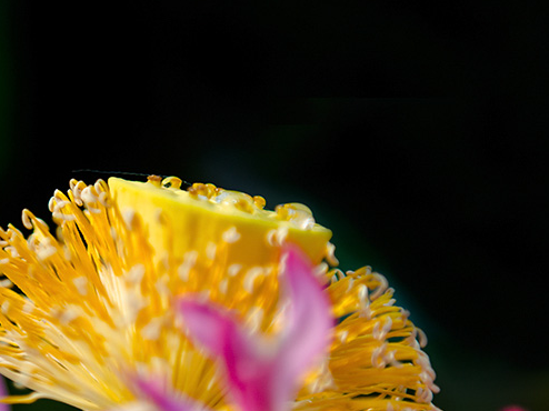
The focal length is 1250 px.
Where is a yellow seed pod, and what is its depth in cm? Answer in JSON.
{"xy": [218, 221], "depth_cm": 14.6}
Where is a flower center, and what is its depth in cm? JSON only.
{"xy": [138, 336], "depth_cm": 14.8}
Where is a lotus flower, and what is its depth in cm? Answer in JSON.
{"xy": [163, 378], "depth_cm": 14.5}
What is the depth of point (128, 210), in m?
0.151
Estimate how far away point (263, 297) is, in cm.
14.7
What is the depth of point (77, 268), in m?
0.159
